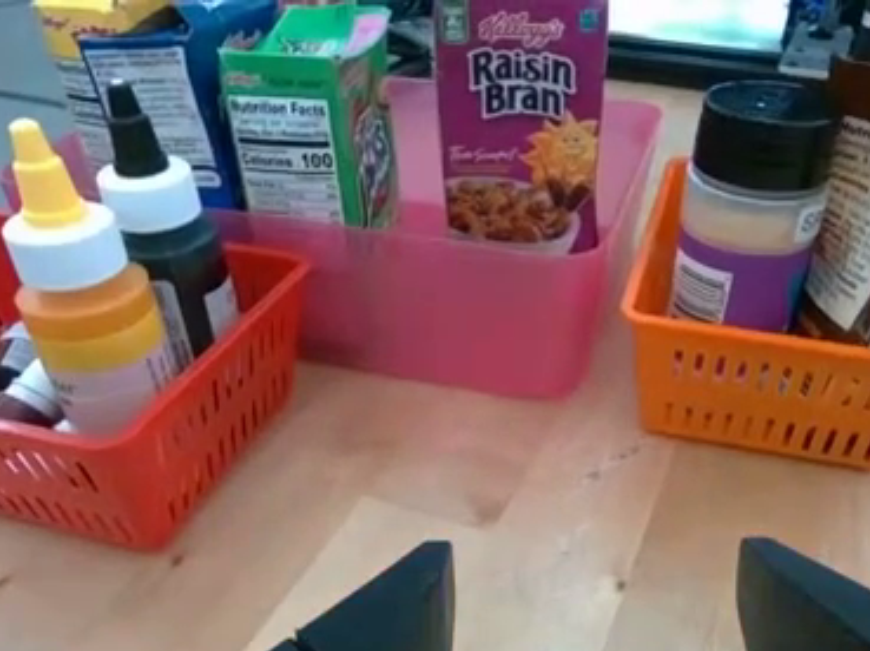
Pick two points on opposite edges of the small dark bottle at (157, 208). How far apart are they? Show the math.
Physical size ≈ 7.8 cm
Edges: (106, 98), (217, 337)
Size in pixels = √((217 − 106)² + (337 − 98)²) = 264 px
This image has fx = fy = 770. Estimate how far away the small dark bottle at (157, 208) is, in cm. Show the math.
Distance from the camera = focal length × physical size / size in pixels = 770 × 7.8 / 264 = 22.8 cm
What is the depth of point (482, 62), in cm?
32.9
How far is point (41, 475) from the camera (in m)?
0.223
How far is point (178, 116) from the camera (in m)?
0.270
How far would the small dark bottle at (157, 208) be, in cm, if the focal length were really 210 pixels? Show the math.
Distance from the camera = focal length × physical size / size in pixels = 210 × 7.8 / 264 = 6.2 cm
